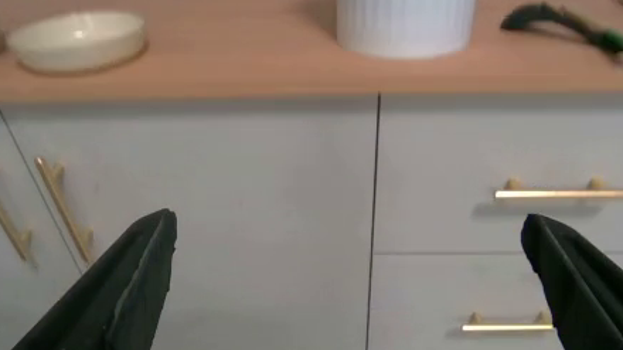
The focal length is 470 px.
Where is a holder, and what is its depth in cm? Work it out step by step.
Location: (407, 17)
Opposite edges: (337, 21), (472, 21)
Apparent size = 472 - 337 = 135 px
Actual size ~ 12.2 cm
Depth = focal length * actual size / apparent size = 470 * 12.2 / 135 = 42.5 cm
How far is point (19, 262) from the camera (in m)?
0.563
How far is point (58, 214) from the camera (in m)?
0.520
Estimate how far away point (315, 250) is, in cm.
54.4
